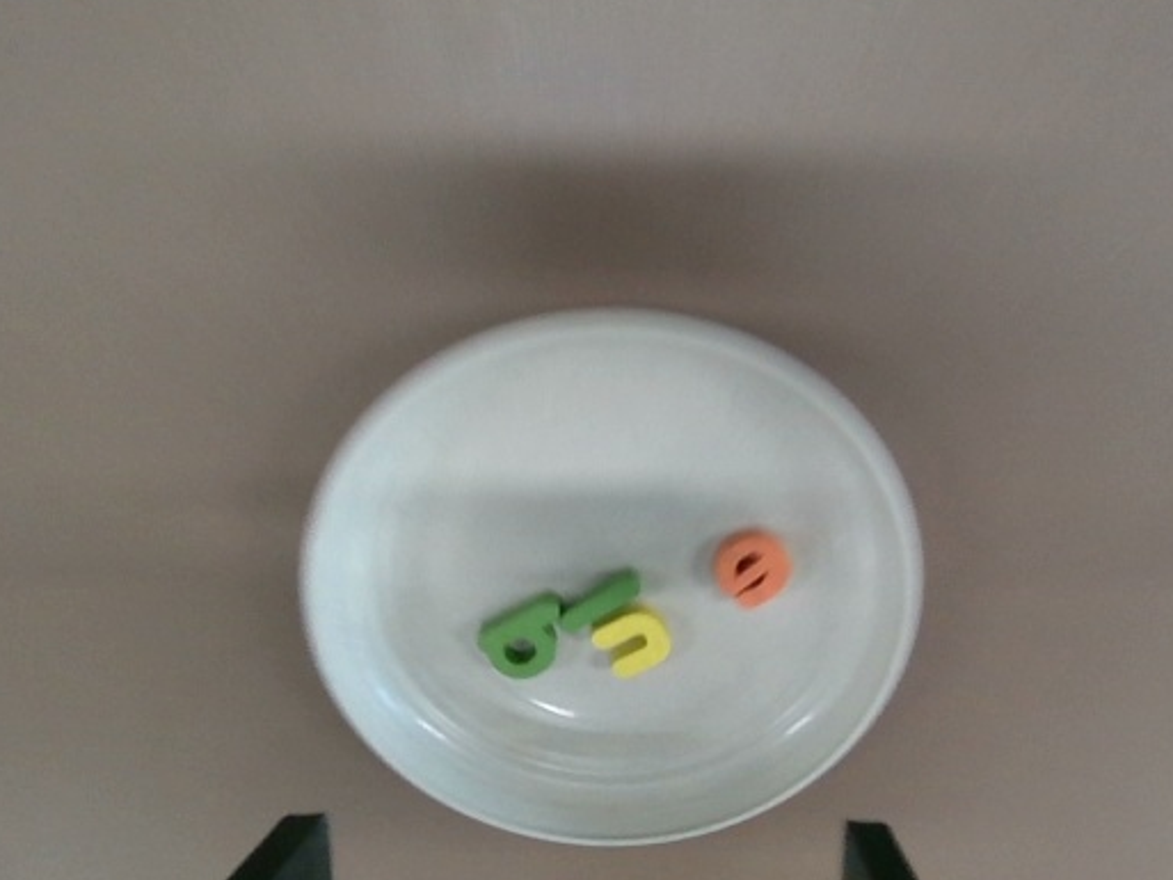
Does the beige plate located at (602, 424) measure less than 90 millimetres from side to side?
No.
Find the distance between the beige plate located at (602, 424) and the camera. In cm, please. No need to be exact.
28
